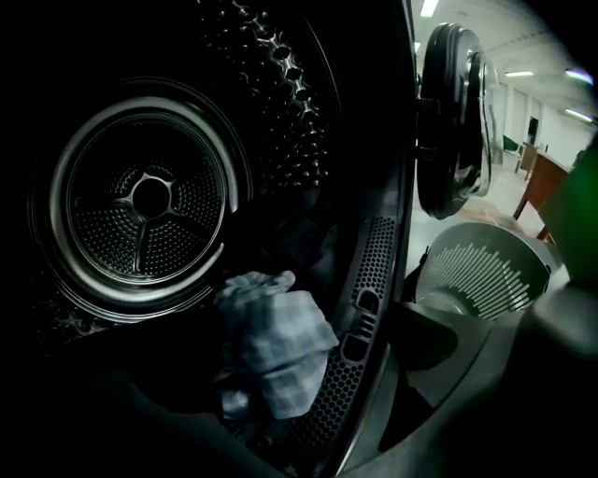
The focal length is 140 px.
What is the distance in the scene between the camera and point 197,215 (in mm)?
336

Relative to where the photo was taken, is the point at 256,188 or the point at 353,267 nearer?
the point at 353,267

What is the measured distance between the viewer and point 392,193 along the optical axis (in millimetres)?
179

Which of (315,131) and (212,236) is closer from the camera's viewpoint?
(315,131)

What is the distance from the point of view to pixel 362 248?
0.177m

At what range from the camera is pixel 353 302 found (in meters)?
0.138

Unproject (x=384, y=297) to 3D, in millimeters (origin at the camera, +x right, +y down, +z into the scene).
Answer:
(97, 71, 149)

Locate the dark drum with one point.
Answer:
(141,201)

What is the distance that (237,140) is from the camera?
0.349 m

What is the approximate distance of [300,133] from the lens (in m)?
0.278

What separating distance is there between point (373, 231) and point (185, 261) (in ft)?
1.451

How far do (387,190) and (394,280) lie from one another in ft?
0.414

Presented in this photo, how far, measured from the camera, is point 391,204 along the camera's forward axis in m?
0.184

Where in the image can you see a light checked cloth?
(276,341)

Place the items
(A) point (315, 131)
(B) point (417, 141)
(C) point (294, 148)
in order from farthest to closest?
1. (C) point (294, 148)
2. (A) point (315, 131)
3. (B) point (417, 141)

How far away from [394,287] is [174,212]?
0.477m

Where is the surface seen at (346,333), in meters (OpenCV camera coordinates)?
(0.042, 0.092, 0.118)

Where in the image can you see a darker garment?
[304, 234]

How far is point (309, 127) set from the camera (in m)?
0.260

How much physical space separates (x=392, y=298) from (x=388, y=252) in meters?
0.061
